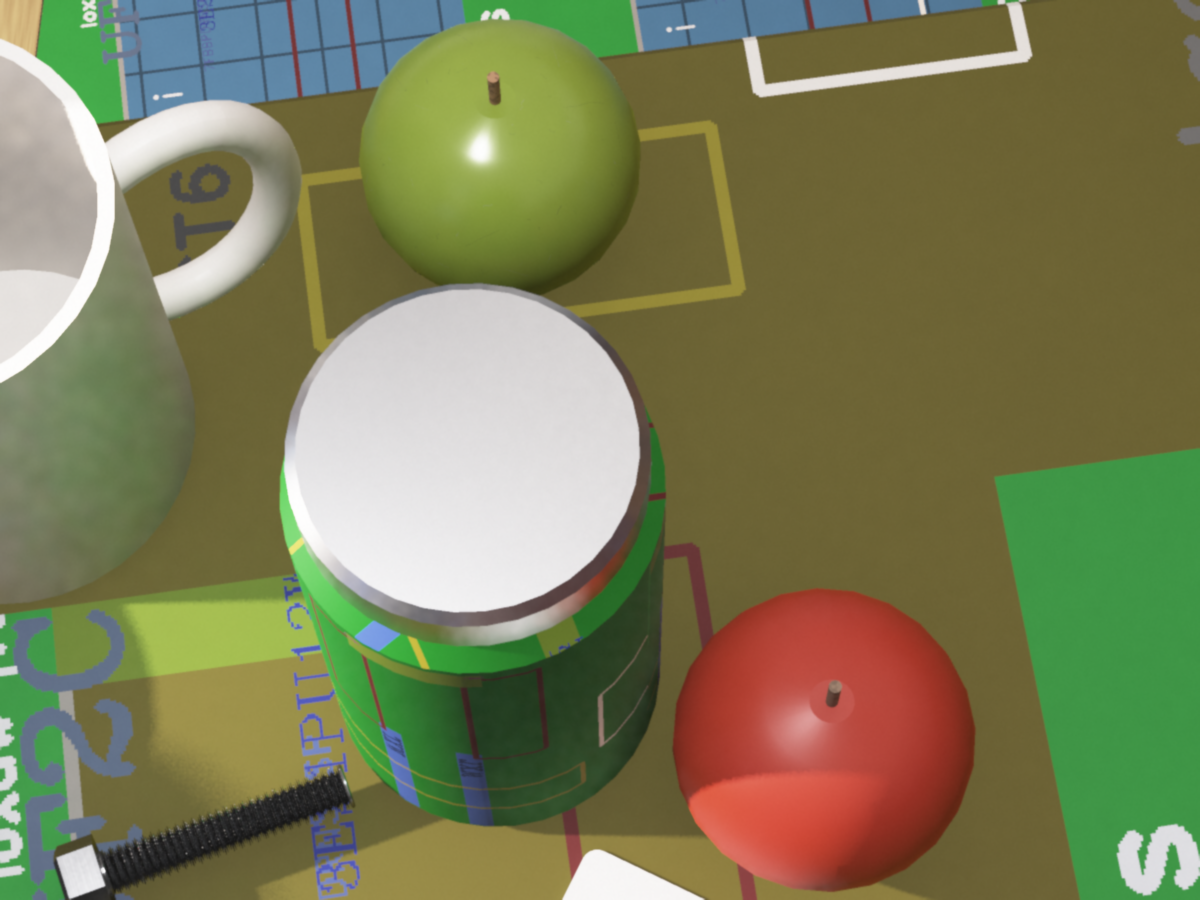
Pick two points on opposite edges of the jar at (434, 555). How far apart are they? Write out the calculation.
Actual span ≈ 6.5 cm
Edges: (291, 555), (663, 555)
Apparent span = 663 − 291 = 372 px
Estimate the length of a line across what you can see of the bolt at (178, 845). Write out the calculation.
Actual span ≈ 6.1 cm
Edges: (59, 879), (351, 796)
Apparent span = √((351 − 59)² + (879 − 796)²) = 304 px
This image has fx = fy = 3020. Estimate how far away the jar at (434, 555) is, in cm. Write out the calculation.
Depth = focal length × actual span ÷ apparent span = 3020 × 6.5 ÷ 372 = 52.8 cm
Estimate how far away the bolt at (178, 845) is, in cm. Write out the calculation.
Depth = focal length × actual span ÷ apparent span = 3020 × 6.1 ÷ 304 = 60.6 cm
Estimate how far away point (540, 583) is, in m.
0.505
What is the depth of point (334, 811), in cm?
63.2
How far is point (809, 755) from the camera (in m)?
0.579
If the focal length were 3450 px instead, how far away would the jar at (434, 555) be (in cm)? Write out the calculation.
Depth = focal length × actual span ÷ apparent span = 3450 × 6.5 ÷ 372 = 60.3 cm
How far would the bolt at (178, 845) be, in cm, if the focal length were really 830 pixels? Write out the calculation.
Depth = focal length × actual span ÷ apparent span = 830 × 6.1 ÷ 304 = 16.7 cm
